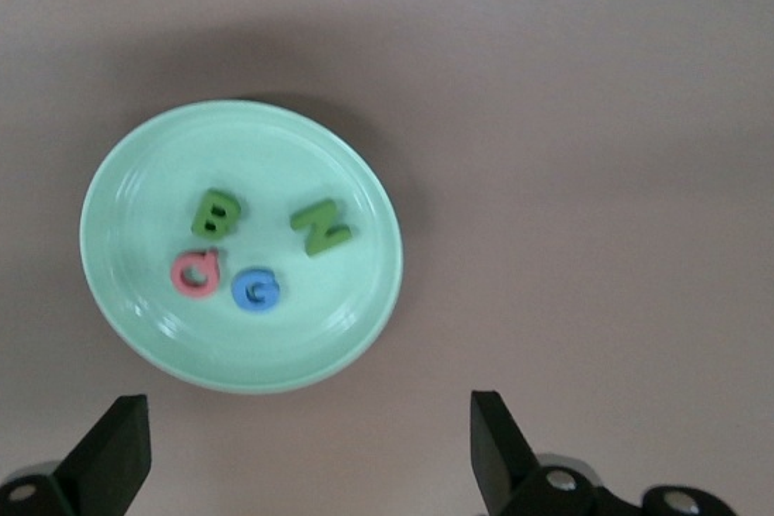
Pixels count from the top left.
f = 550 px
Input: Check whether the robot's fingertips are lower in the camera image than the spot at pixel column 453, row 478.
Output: No.
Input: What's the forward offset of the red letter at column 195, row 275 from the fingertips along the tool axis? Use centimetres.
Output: Approx. 20.1 centimetres.
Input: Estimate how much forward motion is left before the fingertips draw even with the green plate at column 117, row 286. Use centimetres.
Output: Approx. 19.2 centimetres.
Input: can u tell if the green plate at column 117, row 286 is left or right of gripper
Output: Left.
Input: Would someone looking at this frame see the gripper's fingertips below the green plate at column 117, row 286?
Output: Yes.
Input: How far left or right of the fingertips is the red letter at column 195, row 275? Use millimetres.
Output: Left by 88 millimetres.
